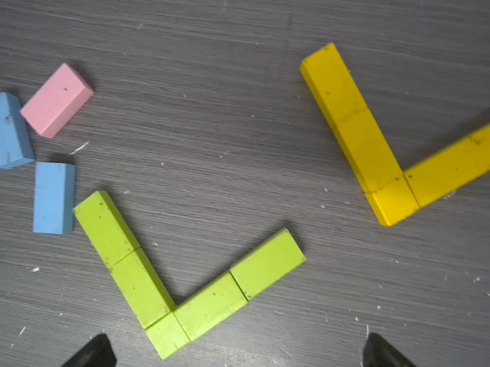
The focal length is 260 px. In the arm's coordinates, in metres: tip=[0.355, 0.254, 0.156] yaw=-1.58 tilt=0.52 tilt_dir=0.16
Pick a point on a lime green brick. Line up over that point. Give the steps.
Lime green brick: pixel (220, 299)
Spot straight below the gripper: (259, 269)
Error right in the image ~ -0.034 m
Error up in the image ~ -0.025 m
Image right, in the arm's axes = (cos(yaw), sin(yaw)) = (cos(-1.58), sin(-1.58)) = (-0.009, -1.000)
Image up, in the arm's axes = (-sin(yaw), cos(yaw)) = (1.000, -0.009)
Move = error right * image right + error up * image up = -0.034 * (-0.009, -1.000) + (-0.025) * (1.000, -0.009) = (-0.025, 0.034) m
Goal = tip + move = (0.355, 0.254) + (-0.025, 0.034) = (0.330, 0.288) m
Distance to move = sqrt((-0.025)**2 + 0.034**2) = 0.042 m
Already lined up (within 0.02 m)? 0.042 >= 0.02, so no
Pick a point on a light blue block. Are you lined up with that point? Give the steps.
Light blue block: pixel (5, 127)
Spot straight below the gripper: (259, 269)
Error right in the image ~ -0.234 m
Error up in the image ~ 0.117 m
Image right, in the arm's axes = (cos(yaw), sin(yaw)) = (cos(-1.58), sin(-1.58)) = (-0.009, -1.000)
Image up, in the arm's axes = (-sin(yaw), cos(yaw)) = (1.000, -0.009)
Move = error right * image right + error up * image up = -0.234 * (-0.009, -1.000) + 0.117 * (1.000, -0.009) = (0.119, 0.233) m
Goal = tip + move = (0.355, 0.254) + (0.119, 0.233) = (0.474, 0.487) m
Distance to move = sqrt(0.119**2 + 0.233**2) = 0.262 m
Lined up (within 0.02 m)? 0.262 >= 0.02, so no
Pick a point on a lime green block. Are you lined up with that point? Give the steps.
Lime green block: pixel (276, 256)
Spot straight below the gripper: (259, 269)
Error right in the image ~ 0.015 m
Error up in the image ~ 0.010 m
Image right, in the arm's axes = (cos(yaw), sin(yaw)) = (cos(-1.58), sin(-1.58)) = (-0.009, -1.000)
Image up, in the arm's axes = (-sin(yaw), cos(yaw)) = (1.000, -0.009)
Move = error right * image right + error up * image up = 0.015 * (-0.009, -1.000) + 0.010 * (1.000, -0.009) = (0.010, -0.015) m
Goal = tip + move = (0.355, 0.254) + (0.010, -0.015) = (0.365, 0.239) m
Distance to move = sqrt(0.010**2 + (-0.015)**2) = 0.018 m
Lined up (within 0.02 m)? 0.018 < 0.02, so yes
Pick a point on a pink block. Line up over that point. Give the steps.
Pink block: pixel (64, 92)
Spot straight below the gripper: (259, 269)
Error right in the image ~ -0.177 m
Error up in the image ~ 0.145 m
Image right, in the arm's axes = (cos(yaw), sin(yaw)) = (cos(-1.58), sin(-1.58)) = (-0.009, -1.000)
Image up, in the arm's axes = (-sin(yaw), cos(yaw)) = (1.000, -0.009)
Move = error right * image right + error up * image up = -0.177 * (-0.009, -1.000) + 0.145 * (1.000, -0.009) = (0.147, 0.176) m
Goal = tip + move = (0.355, 0.254) + (0.147, 0.176) = (0.502, 0.430) m
Distance to move = sqrt(0.147**2 + 0.176**2) = 0.229 m
Already lined up (within 0.02 m)? 0.229 >= 0.02, so no
